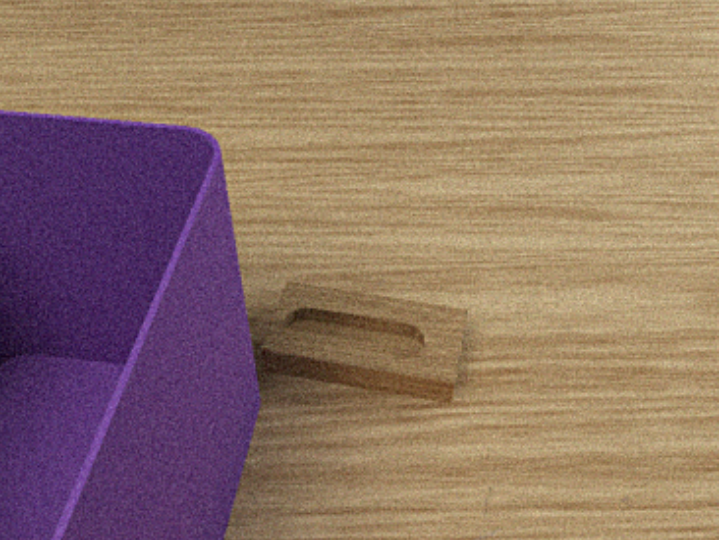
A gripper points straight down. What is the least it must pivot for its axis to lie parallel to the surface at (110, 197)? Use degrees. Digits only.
0
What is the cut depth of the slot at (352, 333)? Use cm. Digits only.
0.8
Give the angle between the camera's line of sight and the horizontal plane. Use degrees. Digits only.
44
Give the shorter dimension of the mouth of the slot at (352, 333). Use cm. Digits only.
2.1
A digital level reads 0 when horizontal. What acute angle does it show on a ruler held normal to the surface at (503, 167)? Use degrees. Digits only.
90
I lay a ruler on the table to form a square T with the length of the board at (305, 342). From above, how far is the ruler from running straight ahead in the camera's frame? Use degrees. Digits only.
12
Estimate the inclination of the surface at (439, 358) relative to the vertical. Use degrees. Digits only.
90
